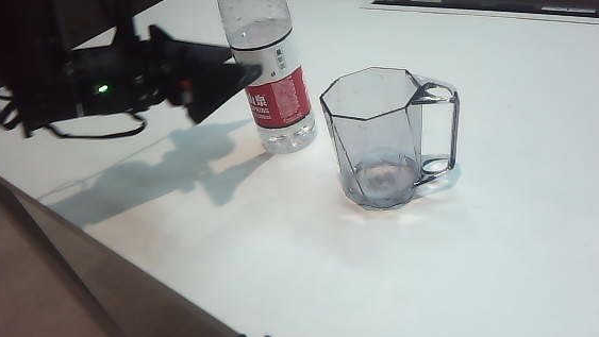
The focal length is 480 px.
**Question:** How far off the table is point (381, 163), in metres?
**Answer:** Its height is 0.054 meters.

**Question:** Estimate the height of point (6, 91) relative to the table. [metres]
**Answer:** It's 0.168 meters up.

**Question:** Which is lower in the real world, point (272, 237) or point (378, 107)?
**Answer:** It's point (272, 237).

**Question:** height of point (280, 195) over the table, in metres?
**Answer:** It's 0.000 meters up.

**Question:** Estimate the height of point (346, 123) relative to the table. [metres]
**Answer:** It's 0.099 meters up.

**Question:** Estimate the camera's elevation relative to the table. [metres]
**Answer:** The camera is at 0.302 meters.

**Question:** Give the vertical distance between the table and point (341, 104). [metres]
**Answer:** Its height is 0.087 meters.

